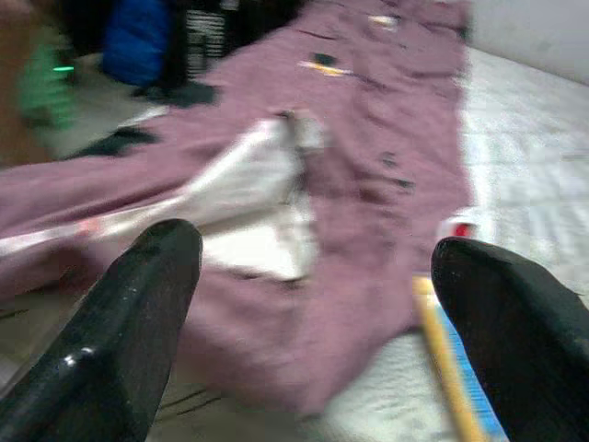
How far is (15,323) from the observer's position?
0.23 m

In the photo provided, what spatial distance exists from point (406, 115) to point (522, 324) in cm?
55.8

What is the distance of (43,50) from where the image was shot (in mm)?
889

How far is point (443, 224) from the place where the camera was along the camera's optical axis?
1.263 feet

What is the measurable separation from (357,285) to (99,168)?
202 millimetres

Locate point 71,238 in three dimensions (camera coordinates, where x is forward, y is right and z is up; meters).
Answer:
(0.213, -0.128, -0.011)

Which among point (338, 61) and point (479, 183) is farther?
point (338, 61)

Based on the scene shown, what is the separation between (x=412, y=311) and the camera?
24.0 cm

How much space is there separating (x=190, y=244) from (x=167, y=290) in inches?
0.85

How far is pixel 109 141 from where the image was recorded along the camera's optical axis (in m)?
0.38

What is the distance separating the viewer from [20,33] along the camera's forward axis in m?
0.77

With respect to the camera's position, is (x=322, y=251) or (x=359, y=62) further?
(x=359, y=62)

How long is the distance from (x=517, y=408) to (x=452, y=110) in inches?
26.74

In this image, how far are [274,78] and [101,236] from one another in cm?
45.5

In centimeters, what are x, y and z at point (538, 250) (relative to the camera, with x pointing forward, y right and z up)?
(43.4, 28.2, -3.5)

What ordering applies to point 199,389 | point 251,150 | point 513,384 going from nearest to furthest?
point 513,384 → point 199,389 → point 251,150

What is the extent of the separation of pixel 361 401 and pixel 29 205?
0.838 feet

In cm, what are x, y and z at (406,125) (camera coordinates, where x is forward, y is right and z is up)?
(54.6, 16.0, 13.8)

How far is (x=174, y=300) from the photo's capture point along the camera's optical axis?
0.08 meters

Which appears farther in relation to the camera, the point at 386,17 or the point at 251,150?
the point at 386,17

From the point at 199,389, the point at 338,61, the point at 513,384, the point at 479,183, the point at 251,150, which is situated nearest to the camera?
the point at 513,384

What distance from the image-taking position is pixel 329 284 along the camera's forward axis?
232mm

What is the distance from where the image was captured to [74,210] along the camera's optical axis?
25.0 cm
